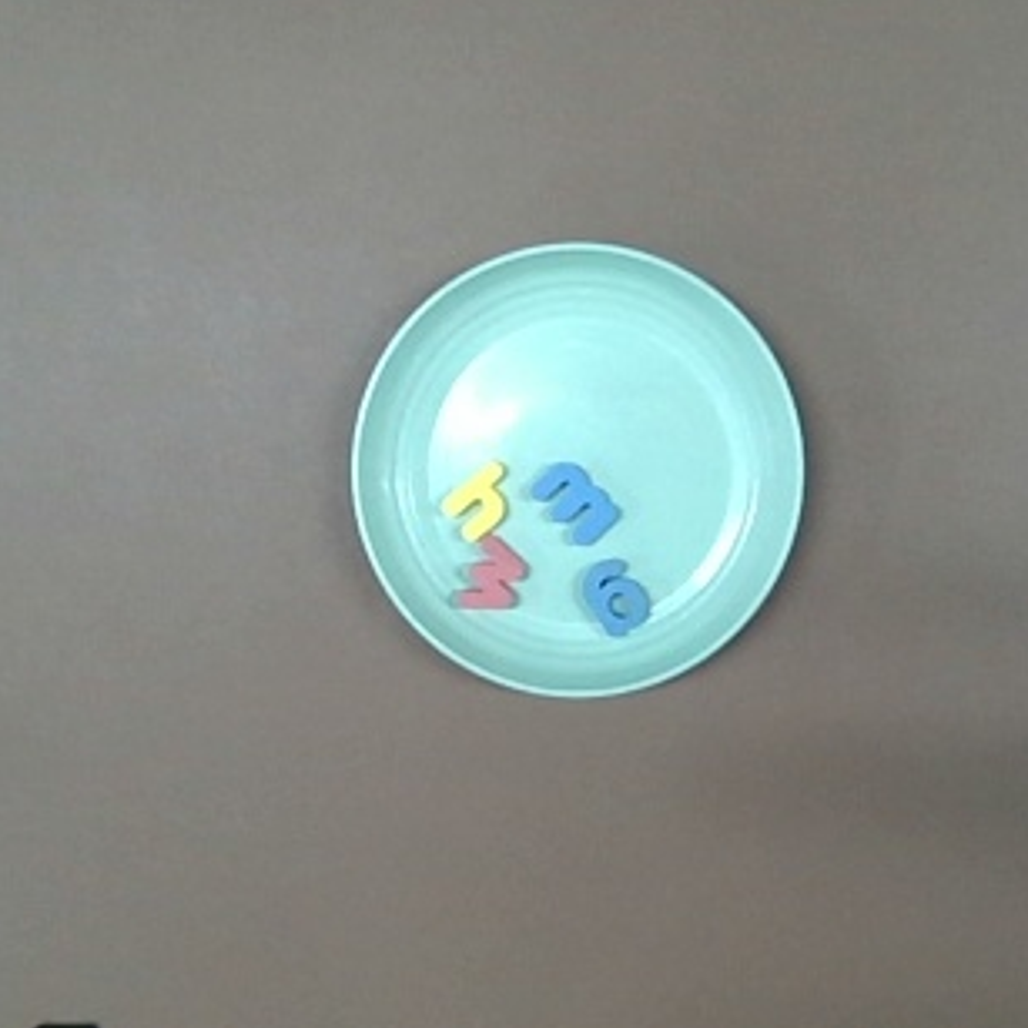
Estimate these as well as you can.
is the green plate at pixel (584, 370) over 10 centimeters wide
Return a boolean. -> True
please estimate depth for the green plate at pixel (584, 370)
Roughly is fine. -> Around 59 centimeters
